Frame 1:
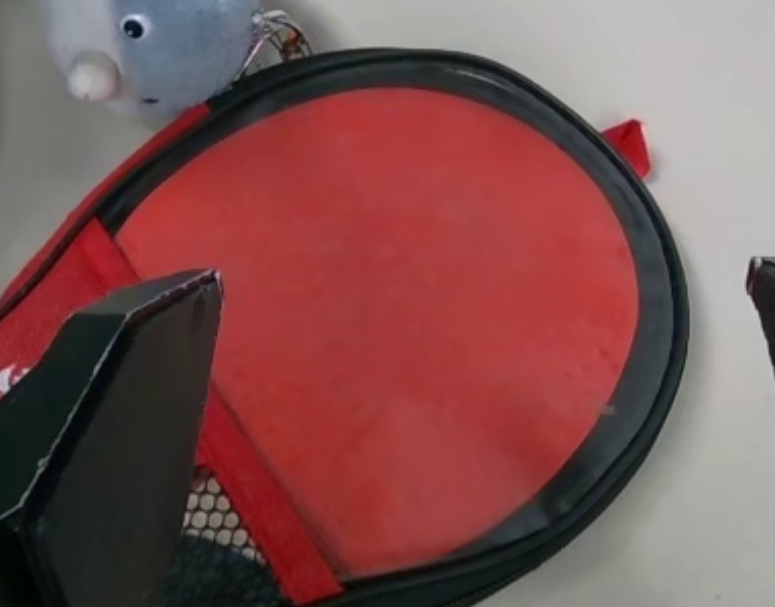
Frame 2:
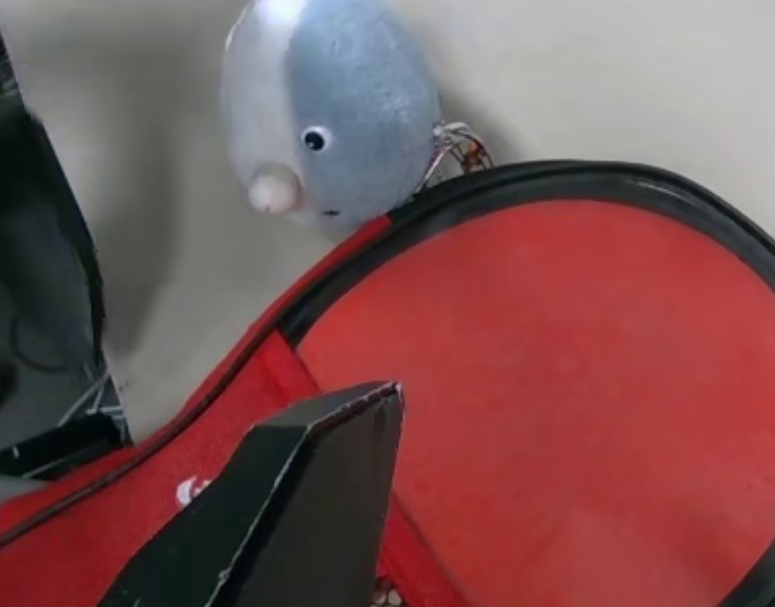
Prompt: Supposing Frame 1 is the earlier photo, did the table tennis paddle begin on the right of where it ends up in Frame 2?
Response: No.

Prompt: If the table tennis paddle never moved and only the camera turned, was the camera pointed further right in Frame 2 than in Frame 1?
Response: No.

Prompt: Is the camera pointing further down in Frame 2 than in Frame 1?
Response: No.

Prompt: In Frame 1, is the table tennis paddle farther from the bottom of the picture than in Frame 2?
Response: Yes.

